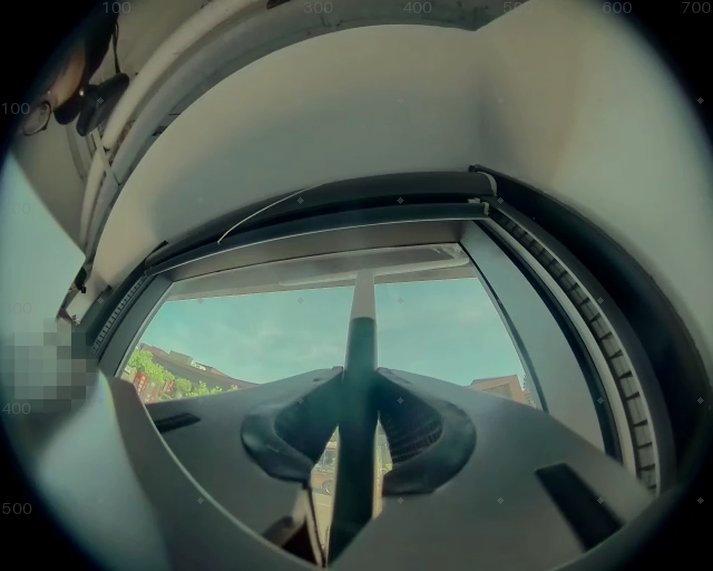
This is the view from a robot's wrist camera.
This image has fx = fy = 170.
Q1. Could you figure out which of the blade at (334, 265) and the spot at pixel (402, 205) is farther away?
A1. the blade at (334, 265)

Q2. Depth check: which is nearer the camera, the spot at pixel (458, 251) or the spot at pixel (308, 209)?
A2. the spot at pixel (308, 209)

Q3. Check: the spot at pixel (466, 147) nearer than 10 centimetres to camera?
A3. no

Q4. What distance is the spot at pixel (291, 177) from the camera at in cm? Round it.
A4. 27 centimetres

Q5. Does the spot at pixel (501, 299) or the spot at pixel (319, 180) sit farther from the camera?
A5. the spot at pixel (319, 180)

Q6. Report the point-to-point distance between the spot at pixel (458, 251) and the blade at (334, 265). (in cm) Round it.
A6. 23 centimetres

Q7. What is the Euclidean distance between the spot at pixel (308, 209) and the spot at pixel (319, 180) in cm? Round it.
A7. 12 centimetres

